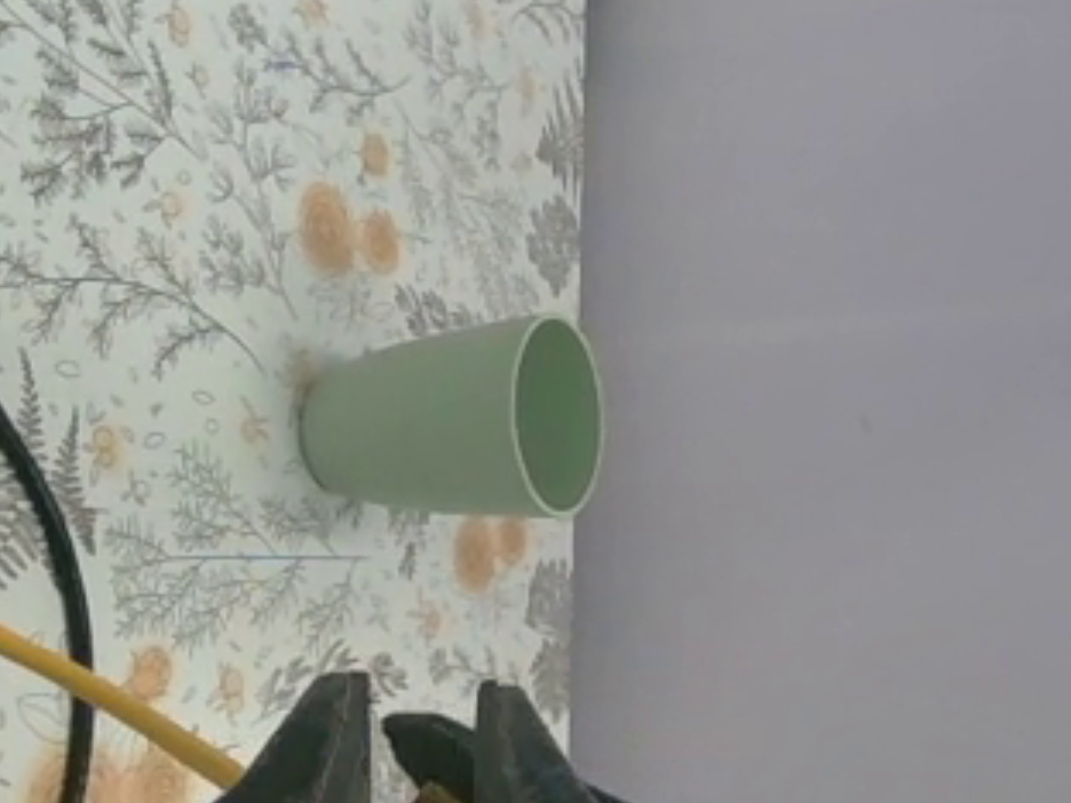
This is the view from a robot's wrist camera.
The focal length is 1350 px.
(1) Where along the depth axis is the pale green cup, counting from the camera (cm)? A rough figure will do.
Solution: 49
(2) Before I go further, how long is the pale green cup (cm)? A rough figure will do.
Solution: 12
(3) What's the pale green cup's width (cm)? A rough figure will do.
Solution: 7
